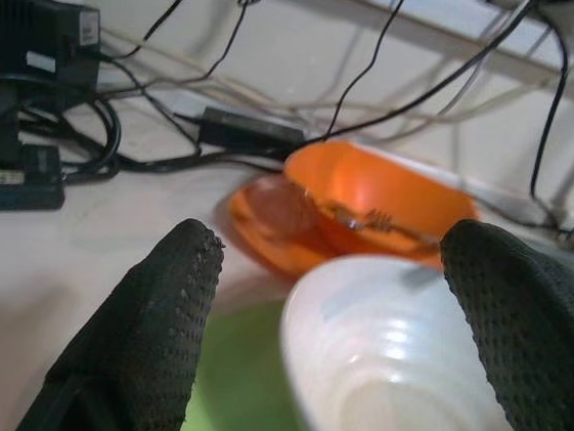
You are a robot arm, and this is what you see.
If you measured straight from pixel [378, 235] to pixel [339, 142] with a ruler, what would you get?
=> 16.8 cm.
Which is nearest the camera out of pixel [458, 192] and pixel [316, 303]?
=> Pixel [316, 303].
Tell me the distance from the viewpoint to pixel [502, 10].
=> 46.3 cm.
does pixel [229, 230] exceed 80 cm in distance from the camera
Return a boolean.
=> False
